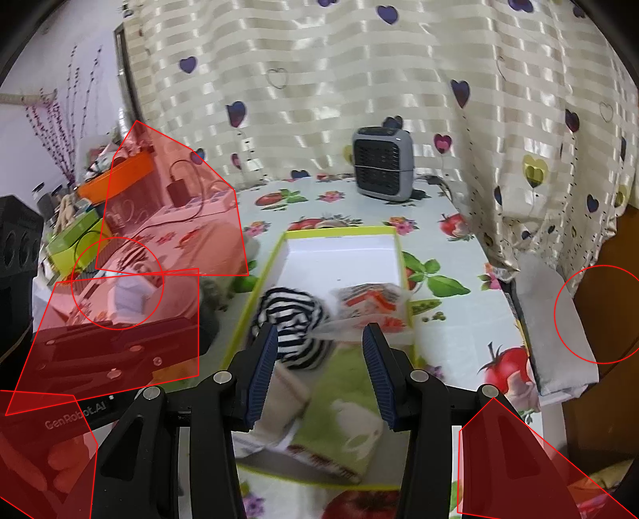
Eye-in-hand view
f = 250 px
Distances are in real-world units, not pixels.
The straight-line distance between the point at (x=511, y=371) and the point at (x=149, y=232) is seventy-five centimetres.
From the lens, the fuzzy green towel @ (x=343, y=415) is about fourteen centimetres away.
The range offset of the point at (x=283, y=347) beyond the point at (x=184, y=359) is eight centimetres.
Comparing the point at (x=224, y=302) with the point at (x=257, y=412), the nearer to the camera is the point at (x=257, y=412).
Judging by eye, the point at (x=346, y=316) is twenty-one centimetres from the camera.
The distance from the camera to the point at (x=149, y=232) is fifty-four centimetres.
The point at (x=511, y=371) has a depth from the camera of fifteen centimetres.
